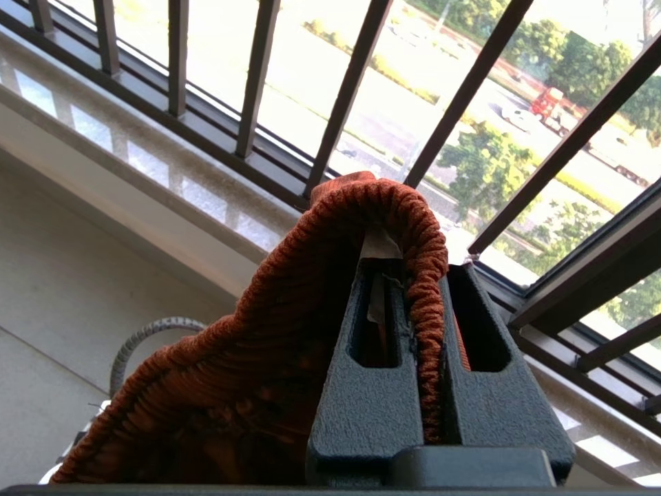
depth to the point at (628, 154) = 54.6 centimetres.
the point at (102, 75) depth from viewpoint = 85.0 centimetres.
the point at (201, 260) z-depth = 94.3 centimetres.
